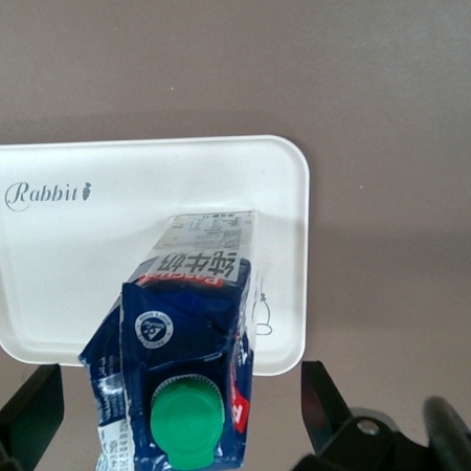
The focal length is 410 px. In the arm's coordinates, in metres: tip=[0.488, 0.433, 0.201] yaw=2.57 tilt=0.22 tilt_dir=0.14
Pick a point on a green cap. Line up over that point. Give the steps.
Green cap: pixel (180, 382)
Going straight down, the gripper lands at: (184, 362)
Error right in the picture ≈ 0.000 m
Error up in the picture ≈ -0.005 m
Picture right, in the arm's axes = (cos(yaw), sin(yaw)) = (cos(2.57), sin(2.57)) = (-0.841, 0.541)
Picture up, in the arm's axes = (-sin(yaw), cos(yaw)) = (-0.541, -0.841)
Move = error right × picture right + error up × picture up = 0.000 × (-0.841, 0.541) + (-0.005) × (-0.541, -0.841) = (0.003, 0.004) m
Goal = tip + move = (0.488, 0.433) + (0.003, 0.004) = (0.491, 0.437) m
Length of the move = √(0.003² + 0.004²) = 0.005 m
Lined up to begin with (within 0.02 m)? 0.005 < 0.02, so yes
